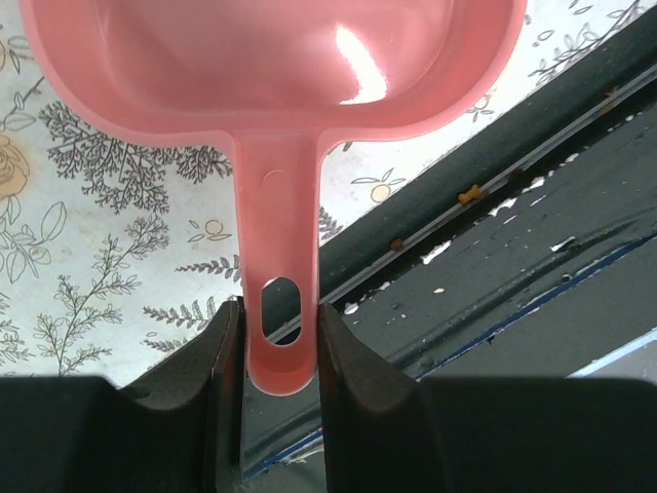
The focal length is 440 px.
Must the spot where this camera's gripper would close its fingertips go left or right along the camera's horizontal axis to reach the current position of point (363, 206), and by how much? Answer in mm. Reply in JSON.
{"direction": "right", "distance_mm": 30}

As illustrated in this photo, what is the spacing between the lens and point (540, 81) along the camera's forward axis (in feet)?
0.584

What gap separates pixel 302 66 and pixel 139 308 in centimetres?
13.7

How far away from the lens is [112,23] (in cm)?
12.2

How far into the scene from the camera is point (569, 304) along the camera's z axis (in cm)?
23.1

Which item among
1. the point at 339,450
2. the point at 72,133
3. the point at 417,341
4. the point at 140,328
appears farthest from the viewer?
the point at 417,341

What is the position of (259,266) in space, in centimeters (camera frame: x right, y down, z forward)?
(-2.0, 0.6, 12.5)

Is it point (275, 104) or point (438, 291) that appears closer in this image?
point (275, 104)

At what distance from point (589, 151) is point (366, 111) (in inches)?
4.68

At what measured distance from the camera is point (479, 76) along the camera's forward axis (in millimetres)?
120

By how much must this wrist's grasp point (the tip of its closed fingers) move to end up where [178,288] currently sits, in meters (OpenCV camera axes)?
(-0.055, -0.001, 0.052)

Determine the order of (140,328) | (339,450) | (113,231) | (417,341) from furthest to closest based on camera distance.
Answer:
(417,341)
(140,328)
(113,231)
(339,450)

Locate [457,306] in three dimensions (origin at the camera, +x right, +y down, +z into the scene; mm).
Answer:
(64, 30, 226)

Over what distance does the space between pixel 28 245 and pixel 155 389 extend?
0.502ft

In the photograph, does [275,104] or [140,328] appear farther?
[140,328]

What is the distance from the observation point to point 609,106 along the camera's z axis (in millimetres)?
190

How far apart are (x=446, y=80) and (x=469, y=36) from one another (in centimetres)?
1.3

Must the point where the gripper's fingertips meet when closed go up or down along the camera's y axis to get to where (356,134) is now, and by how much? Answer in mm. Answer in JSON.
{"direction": "up", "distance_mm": 50}

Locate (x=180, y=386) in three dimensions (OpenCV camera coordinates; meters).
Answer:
(-0.025, 0.024, 0.073)

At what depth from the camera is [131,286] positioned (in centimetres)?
19.7

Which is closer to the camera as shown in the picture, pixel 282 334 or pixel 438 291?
pixel 282 334

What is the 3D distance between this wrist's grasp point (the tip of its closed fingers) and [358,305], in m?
0.077

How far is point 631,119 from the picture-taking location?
0.625 ft

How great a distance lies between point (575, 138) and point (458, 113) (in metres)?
0.102

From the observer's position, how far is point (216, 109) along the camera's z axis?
134 millimetres

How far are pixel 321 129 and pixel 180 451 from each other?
82mm

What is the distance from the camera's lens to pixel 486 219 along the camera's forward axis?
0.204 metres
